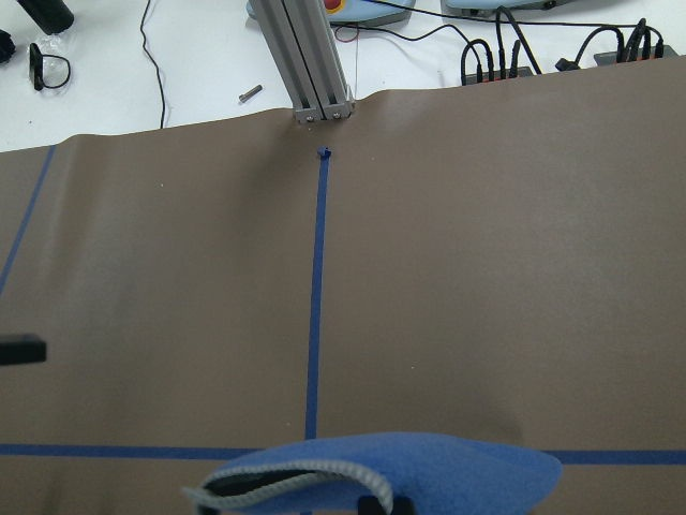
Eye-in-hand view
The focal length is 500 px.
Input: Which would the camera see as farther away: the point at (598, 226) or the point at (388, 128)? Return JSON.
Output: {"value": "point at (388, 128)"}
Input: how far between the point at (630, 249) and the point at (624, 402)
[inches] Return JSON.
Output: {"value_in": 5.4}
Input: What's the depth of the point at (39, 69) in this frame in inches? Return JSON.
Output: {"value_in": 37.2}
